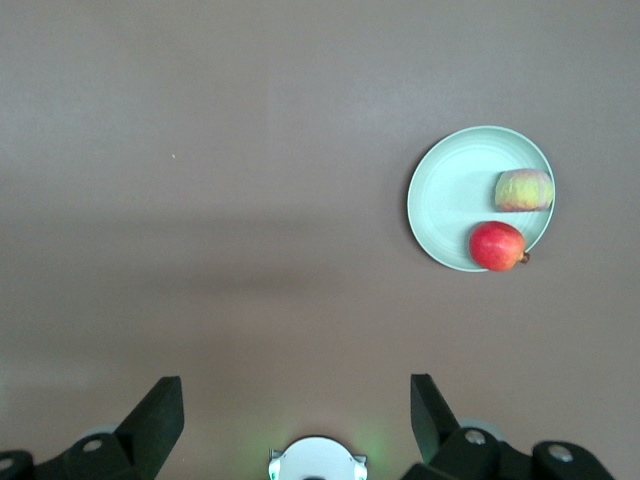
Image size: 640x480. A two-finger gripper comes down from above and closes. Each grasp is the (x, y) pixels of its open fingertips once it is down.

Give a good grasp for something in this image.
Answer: [[514, 219], [532, 160]]

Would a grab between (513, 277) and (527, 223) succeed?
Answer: No

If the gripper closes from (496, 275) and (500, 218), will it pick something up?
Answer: Yes

